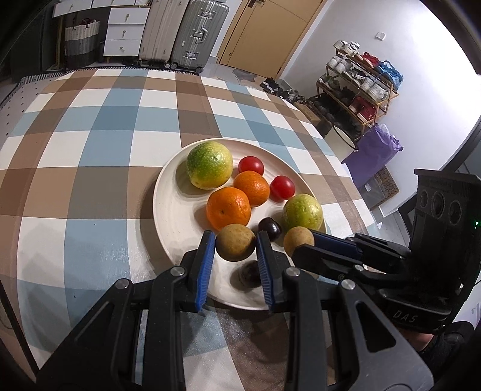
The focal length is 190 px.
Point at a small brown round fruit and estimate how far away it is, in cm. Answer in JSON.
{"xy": [234, 241], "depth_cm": 11.7}
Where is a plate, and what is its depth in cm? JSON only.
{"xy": [181, 220], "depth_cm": 16.6}
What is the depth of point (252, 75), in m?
2.070
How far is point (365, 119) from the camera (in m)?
1.114
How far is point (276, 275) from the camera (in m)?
0.080
